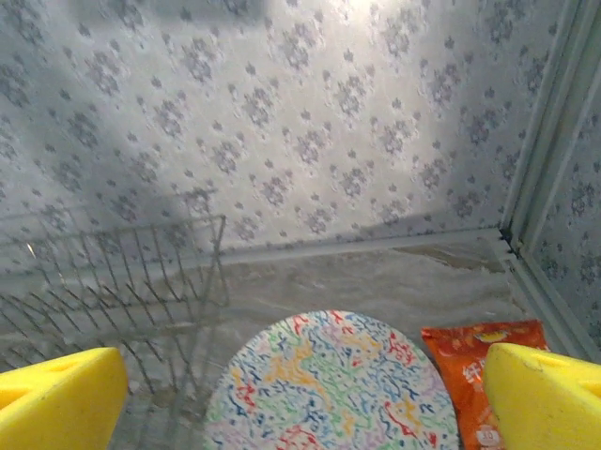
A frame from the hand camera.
Measure the sideways offset of the orange packet at (x=460, y=349) from the jaws. 6.5 inches to the right or so.
What is the depth gap between the gripper fingertips and the orange packet at (x=460, y=349), along the approach direction only? Around 8.6 inches forward.
